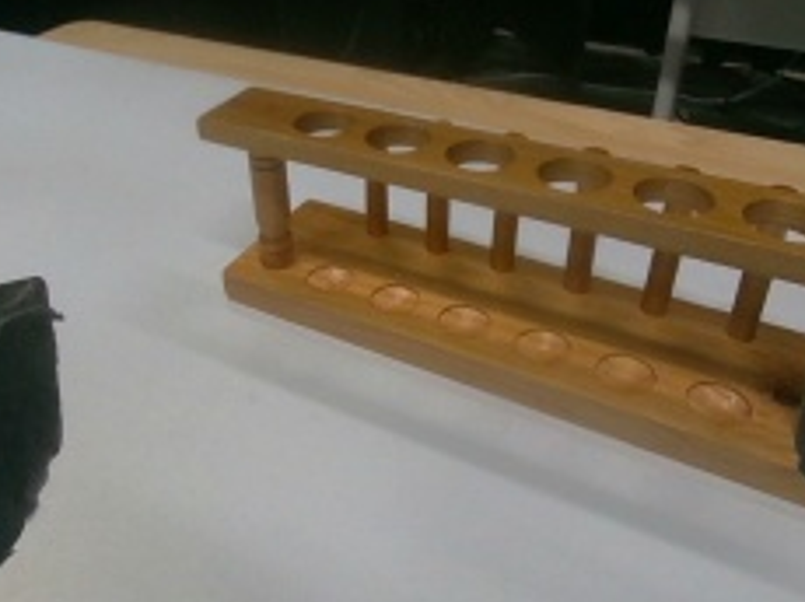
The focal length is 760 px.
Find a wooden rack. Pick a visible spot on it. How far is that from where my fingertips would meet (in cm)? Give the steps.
Where the fingertips would meet: at (408, 323), depth ≈ 11.2 cm
Wooden rack: at (673, 372), depth ≈ 26.0 cm
Forward = object depth - fingertip depth = 26.0 - 11.2 = 14.8 cm
Right of the fingertips ≈ 10.3 cm
Down from the fingertips ≈ 2.8 cm
Straight-line distance = √(forward² + right² + down²) = √(14.8² + 10.3² + 2.8²) = 18.2 cm
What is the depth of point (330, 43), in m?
1.665
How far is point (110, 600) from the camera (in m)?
0.219
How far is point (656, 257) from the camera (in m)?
0.276
